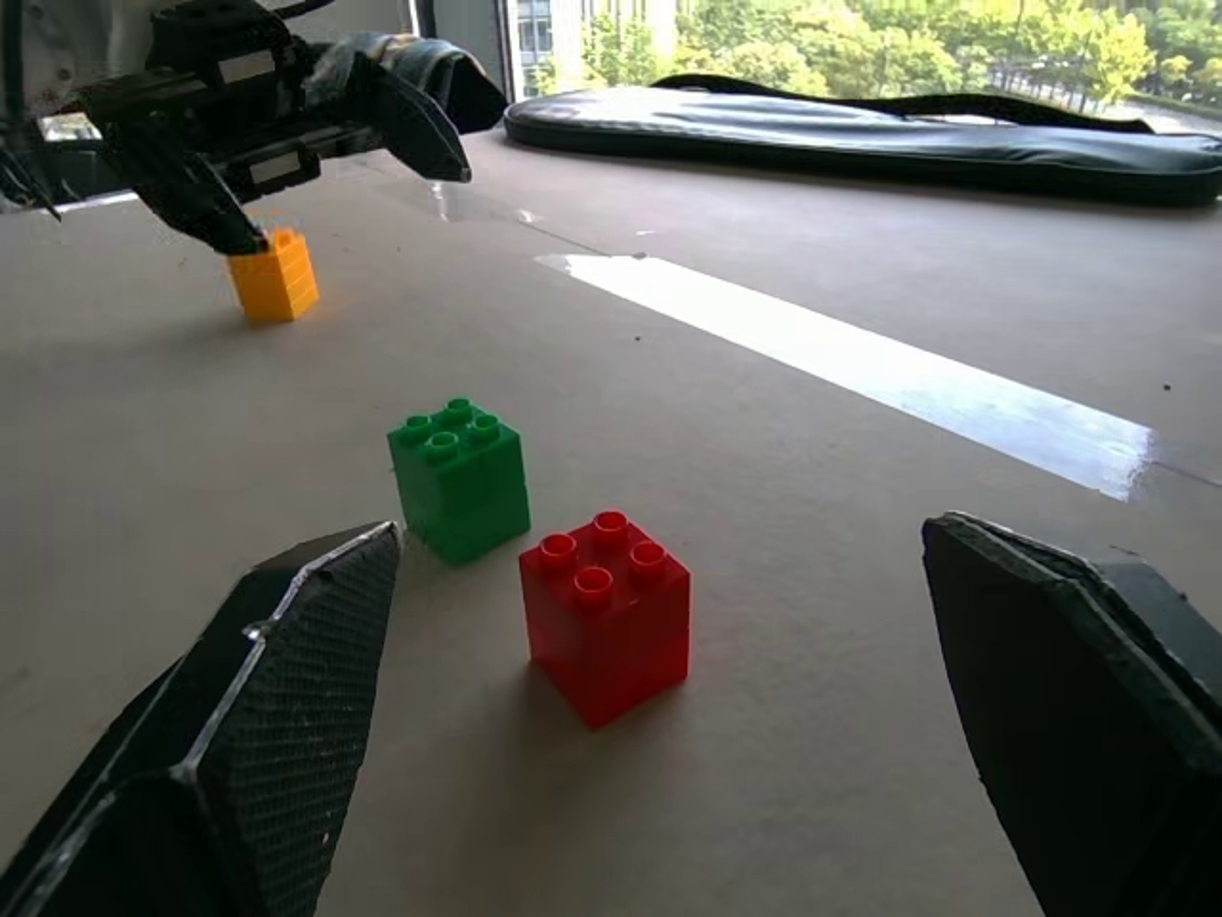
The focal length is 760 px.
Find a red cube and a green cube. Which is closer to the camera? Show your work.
Red cube: pixel (604, 591), depth ≈ 16.6 cm
Green cube: pixel (461, 472), depth ≈ 22.4 cm
Compare the depths: 16.6 < 22.4
Answer: red cube
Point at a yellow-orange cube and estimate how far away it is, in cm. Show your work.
Pixel: (273, 281)
Opposite edges: (238, 288), (309, 267)
Size in the image = √((309 − 238)² + (288 − 267)²) = 74 px
True size ≈ 3.8 cm
Distance from the camera = focal length × true size / size in the image = 760 × 3.8 / 74 = 39.0 cm
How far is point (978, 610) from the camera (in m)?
0.085
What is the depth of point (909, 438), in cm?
27.8
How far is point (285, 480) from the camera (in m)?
0.278
